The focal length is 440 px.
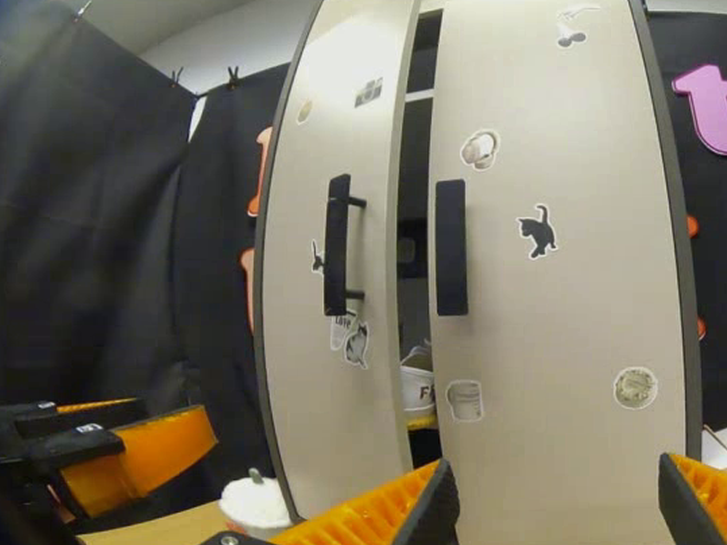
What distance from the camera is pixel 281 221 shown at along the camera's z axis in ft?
1.776

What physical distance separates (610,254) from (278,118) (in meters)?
0.491

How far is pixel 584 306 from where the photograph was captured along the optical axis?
0.359 m

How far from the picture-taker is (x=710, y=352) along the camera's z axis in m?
0.639

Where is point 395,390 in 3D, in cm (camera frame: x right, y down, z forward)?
(2.3, 11.7, 37.3)

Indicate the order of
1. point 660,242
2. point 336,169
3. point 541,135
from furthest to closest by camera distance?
point 336,169 → point 541,135 → point 660,242

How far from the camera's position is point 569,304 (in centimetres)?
36.5

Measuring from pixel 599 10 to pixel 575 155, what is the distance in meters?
0.255

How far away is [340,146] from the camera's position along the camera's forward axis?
1.533ft

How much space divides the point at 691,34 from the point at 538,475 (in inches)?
46.04

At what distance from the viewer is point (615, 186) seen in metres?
0.360

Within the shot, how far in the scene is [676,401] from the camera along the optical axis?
0.310 metres

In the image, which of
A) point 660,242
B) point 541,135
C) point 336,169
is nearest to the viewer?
point 660,242

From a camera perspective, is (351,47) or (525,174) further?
(351,47)

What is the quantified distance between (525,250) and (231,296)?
772 millimetres

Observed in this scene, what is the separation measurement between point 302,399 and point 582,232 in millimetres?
369

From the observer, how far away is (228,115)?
3.543ft

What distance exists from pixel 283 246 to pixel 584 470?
1.426 feet

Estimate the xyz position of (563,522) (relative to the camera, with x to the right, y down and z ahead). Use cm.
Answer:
(17.1, 29.9, 34.3)

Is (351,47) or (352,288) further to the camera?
(351,47)

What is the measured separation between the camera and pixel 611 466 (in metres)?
0.329

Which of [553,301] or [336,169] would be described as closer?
[553,301]

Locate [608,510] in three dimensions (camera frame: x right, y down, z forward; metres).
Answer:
(0.215, 0.283, 0.324)
